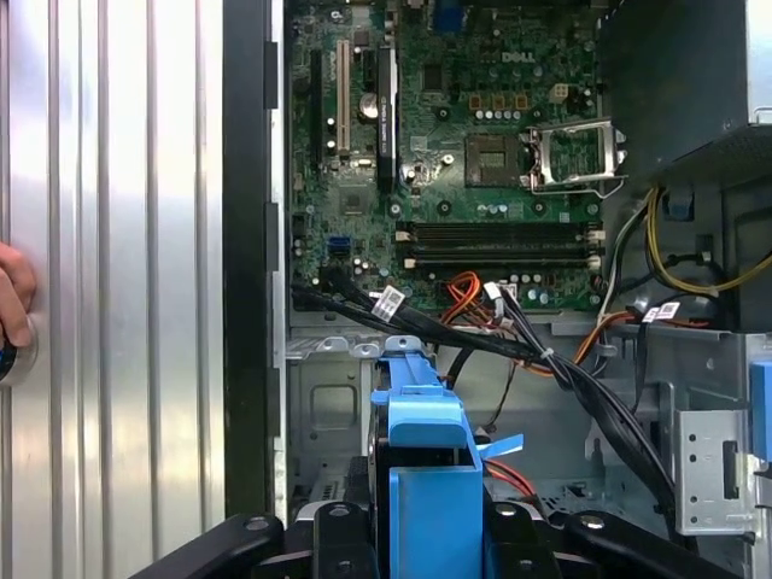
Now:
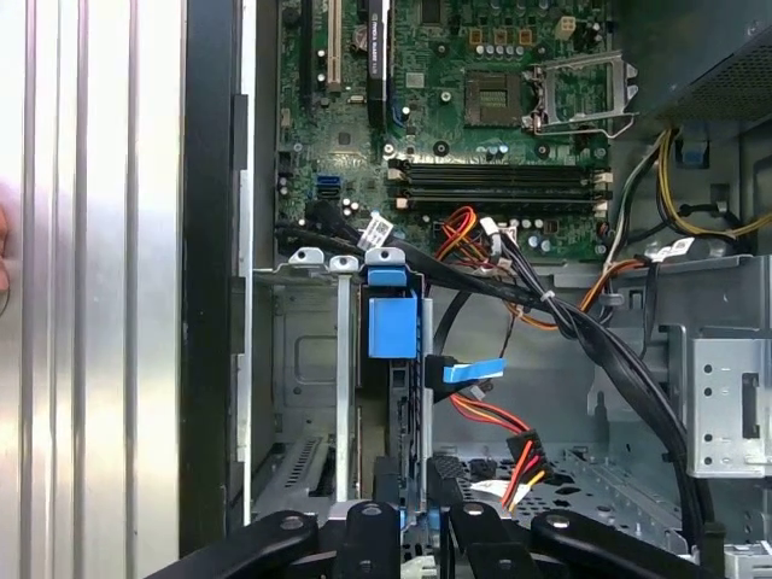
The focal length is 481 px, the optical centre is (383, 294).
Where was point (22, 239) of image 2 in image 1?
[48, 297]
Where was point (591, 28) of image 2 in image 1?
[583, 93]
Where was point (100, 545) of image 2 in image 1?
out of view
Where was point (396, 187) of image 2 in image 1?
[403, 248]
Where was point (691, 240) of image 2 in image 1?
[677, 304]
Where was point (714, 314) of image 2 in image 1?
[698, 378]
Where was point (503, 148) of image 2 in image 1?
[503, 207]
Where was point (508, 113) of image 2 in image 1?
[506, 174]
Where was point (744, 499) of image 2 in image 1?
[728, 548]
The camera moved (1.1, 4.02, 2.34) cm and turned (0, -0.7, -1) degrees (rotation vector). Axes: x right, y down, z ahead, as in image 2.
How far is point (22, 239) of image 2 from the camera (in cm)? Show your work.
Match in image 1: (48, 297)
Lens distortion: small
Corrected for the turn = (48, 297) rotated by (0, 0.7, 1) degrees = (57, 291)
Disparity in y = 291 − 239 = 52 px
Pixels from centre = 291 − 294 = -3 px
Depth = (focal length × move down − pixels from centre × move ahead) / disparity = (481 × 4.02 − (-3) × 2.34) / 52 = (1933.62 − (-7.02)) / 52 = 1940.64 / 52 = 37.3 cm
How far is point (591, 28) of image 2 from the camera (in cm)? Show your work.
Match in image 1: (583, 93)
Lens distortion: small
Corrected for the turn = (583, 93) rotated by (0, 0.7, 1) degrees = (593, 96)
Disparity in y = 96 − 28 = 68 px
Pixels from centre = 96 − 294 = -198 px
Depth = (focal length × move down − pixels from centre × move ahead) / disparity = (481 × 4.02 − (-198) × 2.34) / 68 = (1933.62 − (-463.32)) / 68 = 2396.94 / 68 = 35.2 cm
